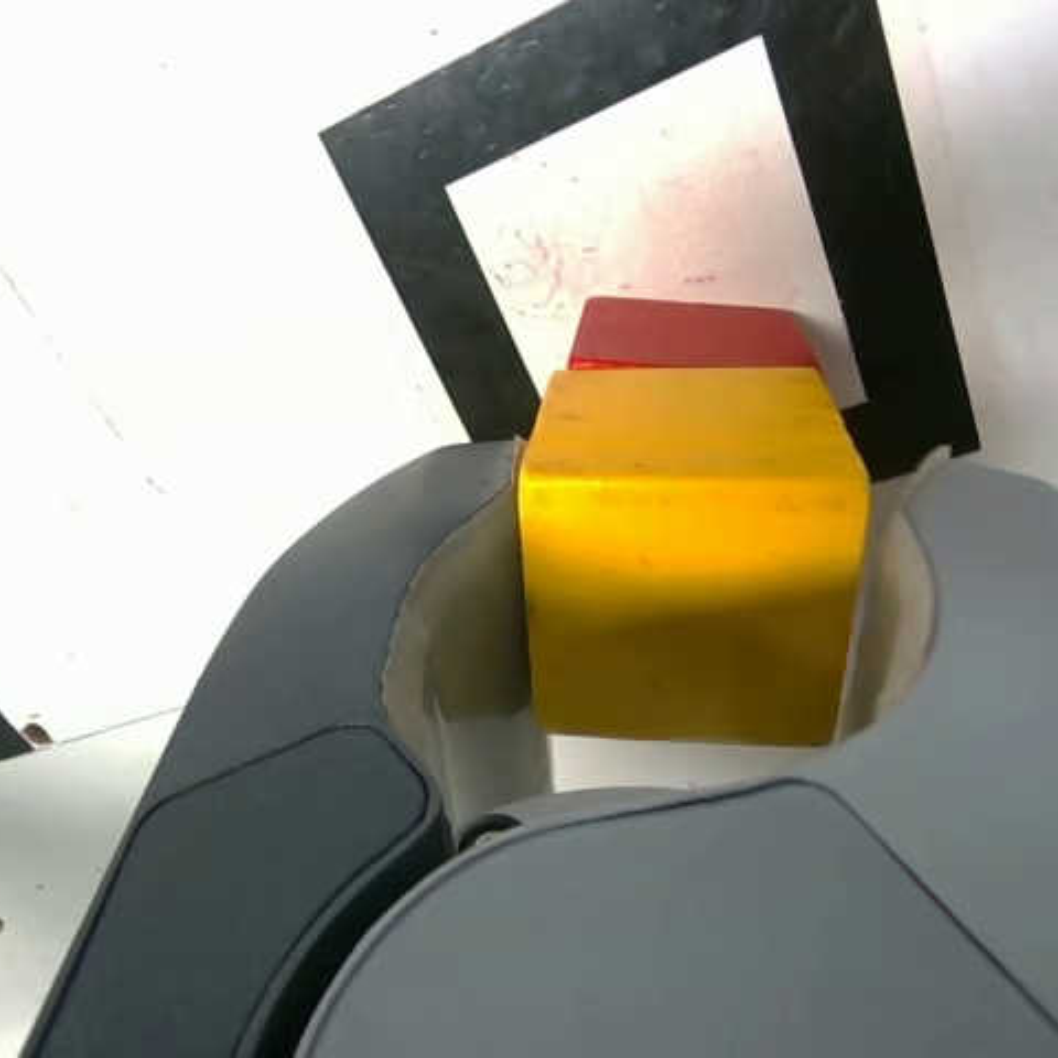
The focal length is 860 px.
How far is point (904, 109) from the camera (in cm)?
14.6
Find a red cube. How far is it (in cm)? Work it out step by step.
Position in the image: (693, 333)
Opposite edges: (578, 332), (805, 332)
Span in the image = 805 - 578 = 227 px
Physical span ≈ 4.1 cm
Depth = focal length × physical span / span in the image = 860 × 4.1 / 227 = 15.5 cm
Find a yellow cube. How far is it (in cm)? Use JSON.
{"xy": [691, 552], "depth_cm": 9.8}
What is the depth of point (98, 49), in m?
0.159
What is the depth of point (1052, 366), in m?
0.163
